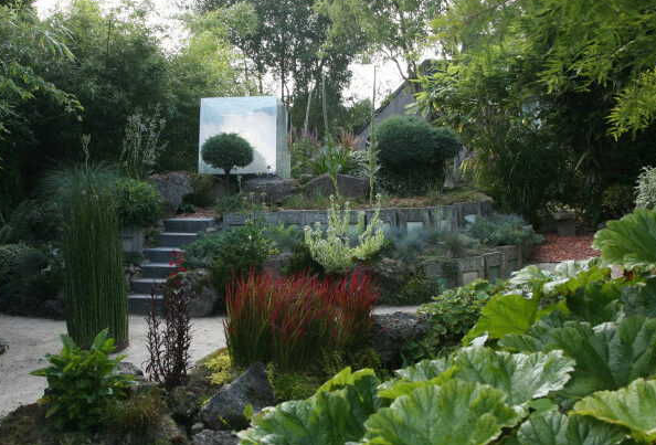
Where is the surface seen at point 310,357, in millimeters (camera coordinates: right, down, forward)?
(-96, 790, 3454)

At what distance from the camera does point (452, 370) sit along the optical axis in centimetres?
89

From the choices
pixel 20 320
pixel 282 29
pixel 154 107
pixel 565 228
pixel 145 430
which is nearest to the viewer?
pixel 145 430

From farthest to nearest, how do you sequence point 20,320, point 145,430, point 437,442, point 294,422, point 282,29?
point 282,29
point 20,320
point 145,430
point 294,422
point 437,442

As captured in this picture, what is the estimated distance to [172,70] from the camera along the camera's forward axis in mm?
11303

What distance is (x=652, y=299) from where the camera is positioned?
46.0 inches

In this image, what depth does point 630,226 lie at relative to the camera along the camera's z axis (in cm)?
131

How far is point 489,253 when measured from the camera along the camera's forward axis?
21.5 feet

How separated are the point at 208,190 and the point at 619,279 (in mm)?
8812

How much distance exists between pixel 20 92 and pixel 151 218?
2.19 metres

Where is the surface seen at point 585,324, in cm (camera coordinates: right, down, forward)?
(45, 18, 100)

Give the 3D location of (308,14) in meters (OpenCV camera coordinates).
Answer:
(-0.75, -8.26, 22.94)

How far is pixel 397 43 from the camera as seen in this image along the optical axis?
18808 millimetres

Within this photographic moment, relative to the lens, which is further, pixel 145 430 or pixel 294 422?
pixel 145 430

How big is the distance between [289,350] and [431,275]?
3057 mm

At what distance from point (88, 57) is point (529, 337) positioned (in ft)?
34.2

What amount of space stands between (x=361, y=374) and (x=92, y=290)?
4049 millimetres

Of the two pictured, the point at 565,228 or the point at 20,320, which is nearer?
the point at 20,320

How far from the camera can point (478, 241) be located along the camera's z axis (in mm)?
6927

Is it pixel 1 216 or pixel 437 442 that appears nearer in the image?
pixel 437 442

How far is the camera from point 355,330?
3559 millimetres

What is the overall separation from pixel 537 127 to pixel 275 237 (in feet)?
16.4

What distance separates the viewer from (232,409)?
2985 millimetres
